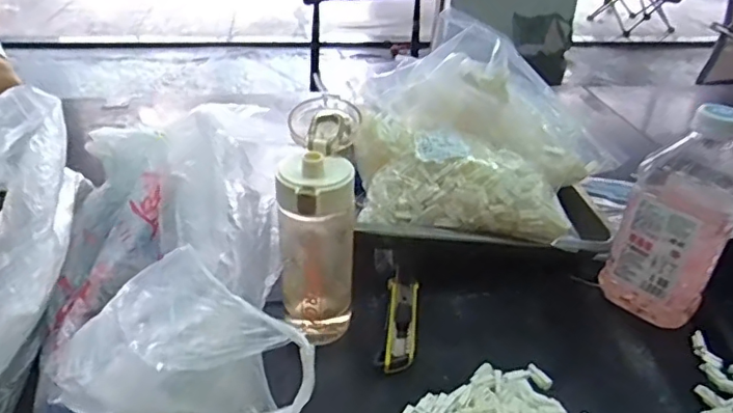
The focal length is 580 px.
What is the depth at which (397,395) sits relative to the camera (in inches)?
20.45

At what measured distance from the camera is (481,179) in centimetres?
60.9

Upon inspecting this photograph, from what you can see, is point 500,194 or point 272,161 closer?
point 500,194

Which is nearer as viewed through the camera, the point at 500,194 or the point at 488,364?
the point at 488,364

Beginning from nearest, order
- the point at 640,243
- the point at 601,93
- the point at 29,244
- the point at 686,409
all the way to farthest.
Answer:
1. the point at 29,244
2. the point at 686,409
3. the point at 640,243
4. the point at 601,93

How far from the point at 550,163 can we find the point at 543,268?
0.415 feet

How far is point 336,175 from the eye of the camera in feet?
1.603

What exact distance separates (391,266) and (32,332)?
36.5cm

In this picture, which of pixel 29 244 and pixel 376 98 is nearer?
pixel 29 244

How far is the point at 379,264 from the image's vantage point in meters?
0.688

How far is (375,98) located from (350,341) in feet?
0.914

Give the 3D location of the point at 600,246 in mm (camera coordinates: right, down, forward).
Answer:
(261, 44, 649)

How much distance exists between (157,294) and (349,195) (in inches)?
7.16

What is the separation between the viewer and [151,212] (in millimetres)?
568

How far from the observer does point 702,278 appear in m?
0.577

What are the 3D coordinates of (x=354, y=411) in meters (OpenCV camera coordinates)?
(-0.010, 0.179, 0.509)

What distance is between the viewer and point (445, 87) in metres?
0.641

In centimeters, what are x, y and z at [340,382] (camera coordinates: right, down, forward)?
(-2.5, 16.3, 54.2)

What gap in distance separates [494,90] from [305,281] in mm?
284

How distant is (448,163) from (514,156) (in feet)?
0.249

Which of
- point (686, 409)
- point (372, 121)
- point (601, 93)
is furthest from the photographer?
point (601, 93)

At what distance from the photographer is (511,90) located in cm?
62.1

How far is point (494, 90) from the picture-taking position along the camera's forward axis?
0.617 m
